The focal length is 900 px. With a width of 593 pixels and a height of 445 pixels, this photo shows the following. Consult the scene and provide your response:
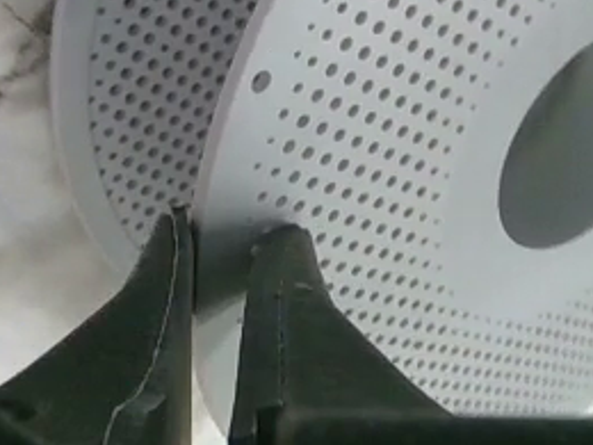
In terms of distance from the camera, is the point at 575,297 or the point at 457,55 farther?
the point at 575,297

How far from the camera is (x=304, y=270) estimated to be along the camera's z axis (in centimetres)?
12.1

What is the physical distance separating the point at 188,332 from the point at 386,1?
0.215ft

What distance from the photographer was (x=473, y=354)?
8.08 inches

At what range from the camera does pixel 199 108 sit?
0.669ft

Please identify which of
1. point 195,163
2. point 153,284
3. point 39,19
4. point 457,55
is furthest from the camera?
point 195,163

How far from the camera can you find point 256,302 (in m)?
0.108

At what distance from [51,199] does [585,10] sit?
0.126m

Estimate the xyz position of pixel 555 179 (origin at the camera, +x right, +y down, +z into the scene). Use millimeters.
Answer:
(58, -10, 202)

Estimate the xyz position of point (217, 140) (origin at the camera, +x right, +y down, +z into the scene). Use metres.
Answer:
(-0.012, -0.012, 0.132)

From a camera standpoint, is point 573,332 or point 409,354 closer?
point 409,354

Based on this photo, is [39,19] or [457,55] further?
[39,19]

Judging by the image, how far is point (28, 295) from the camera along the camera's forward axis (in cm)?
22.4

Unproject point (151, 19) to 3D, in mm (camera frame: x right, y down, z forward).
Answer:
(-31, -44, 189)

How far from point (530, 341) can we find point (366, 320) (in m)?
0.060

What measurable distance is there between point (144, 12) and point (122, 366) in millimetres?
119

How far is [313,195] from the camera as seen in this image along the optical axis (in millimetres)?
150

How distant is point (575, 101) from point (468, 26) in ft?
0.186

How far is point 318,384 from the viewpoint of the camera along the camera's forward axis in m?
0.084

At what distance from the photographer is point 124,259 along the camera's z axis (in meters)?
0.222

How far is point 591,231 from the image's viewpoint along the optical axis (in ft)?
0.691

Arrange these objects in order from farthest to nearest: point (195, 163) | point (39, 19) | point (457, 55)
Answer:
point (195, 163) → point (39, 19) → point (457, 55)

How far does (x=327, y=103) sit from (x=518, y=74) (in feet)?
0.148
